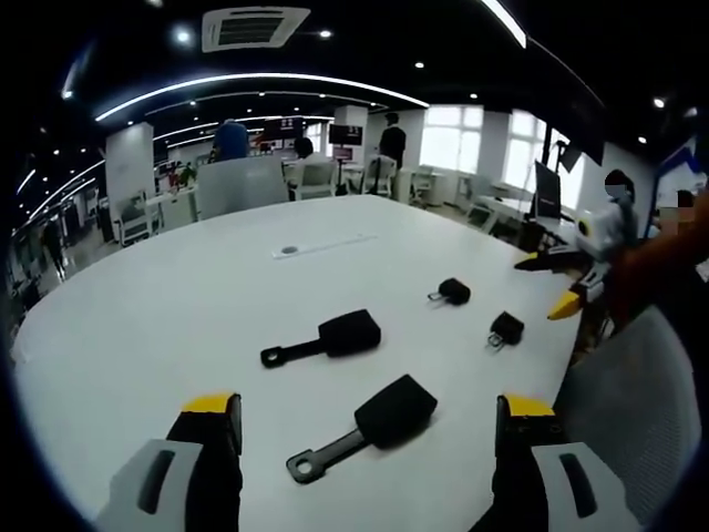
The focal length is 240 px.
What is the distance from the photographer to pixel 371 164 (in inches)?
109.59

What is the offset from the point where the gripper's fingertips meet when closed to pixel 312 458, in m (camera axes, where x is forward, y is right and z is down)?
(0.052, -0.052, 0.100)

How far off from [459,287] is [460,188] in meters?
4.621

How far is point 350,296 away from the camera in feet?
1.310

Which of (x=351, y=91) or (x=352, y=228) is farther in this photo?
(x=351, y=91)

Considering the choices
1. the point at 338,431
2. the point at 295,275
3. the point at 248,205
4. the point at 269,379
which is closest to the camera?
the point at 338,431

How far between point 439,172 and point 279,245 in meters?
4.987

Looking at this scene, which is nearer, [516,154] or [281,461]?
[281,461]

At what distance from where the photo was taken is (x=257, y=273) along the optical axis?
1.480 ft

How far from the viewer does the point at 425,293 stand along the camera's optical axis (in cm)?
42.4

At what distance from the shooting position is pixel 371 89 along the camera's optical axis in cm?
365.8

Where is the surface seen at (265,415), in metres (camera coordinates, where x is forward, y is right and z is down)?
(0.204, -0.106, 0.138)

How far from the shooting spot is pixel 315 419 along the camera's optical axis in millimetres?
208

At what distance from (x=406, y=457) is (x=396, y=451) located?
0.011 meters

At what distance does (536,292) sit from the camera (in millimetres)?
451

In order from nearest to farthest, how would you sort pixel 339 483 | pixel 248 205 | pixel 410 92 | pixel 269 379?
pixel 339 483 → pixel 269 379 → pixel 248 205 → pixel 410 92

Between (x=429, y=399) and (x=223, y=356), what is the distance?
25.9cm

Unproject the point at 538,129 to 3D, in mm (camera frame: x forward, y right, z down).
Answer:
(2626, 3089, -2778)

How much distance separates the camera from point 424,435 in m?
0.197

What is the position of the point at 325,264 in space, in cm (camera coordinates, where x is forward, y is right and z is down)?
(49.7, -8.8, -4.3)

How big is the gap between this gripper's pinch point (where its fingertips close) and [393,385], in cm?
11.7

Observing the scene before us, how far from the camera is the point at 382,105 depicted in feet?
15.393

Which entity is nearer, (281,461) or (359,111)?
(281,461)

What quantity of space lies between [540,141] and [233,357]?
4878mm

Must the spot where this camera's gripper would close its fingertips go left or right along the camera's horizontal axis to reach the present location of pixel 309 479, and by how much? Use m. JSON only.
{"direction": "left", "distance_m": 0.054}

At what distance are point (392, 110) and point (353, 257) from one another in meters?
6.414

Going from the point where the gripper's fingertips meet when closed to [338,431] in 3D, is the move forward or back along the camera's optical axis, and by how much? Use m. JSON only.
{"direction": "forward", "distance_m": 0.083}
